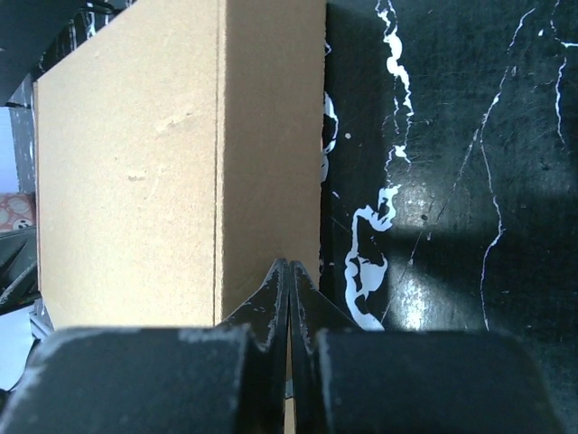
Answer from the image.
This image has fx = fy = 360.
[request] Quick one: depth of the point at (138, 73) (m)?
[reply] 0.165 m.
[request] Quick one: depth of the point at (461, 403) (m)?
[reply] 0.030 m.
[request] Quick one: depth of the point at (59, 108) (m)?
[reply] 0.252 m.
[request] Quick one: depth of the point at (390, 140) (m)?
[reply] 0.157 m.
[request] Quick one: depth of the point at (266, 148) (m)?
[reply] 0.139 m.
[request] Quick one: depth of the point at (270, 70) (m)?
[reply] 0.137 m.
